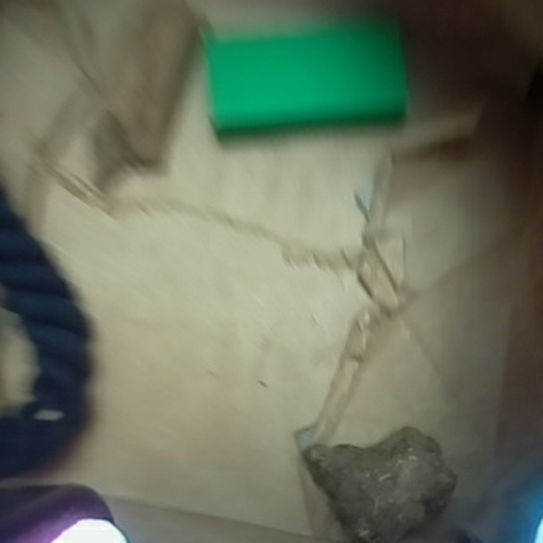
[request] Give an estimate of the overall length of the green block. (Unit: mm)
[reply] The maximum extent of the green block is roughly 63 mm.
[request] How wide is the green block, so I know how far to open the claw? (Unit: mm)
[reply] The green block is roughly 31 mm across.
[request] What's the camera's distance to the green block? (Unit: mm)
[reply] Looking through the camera, the green block is about 167 mm away.
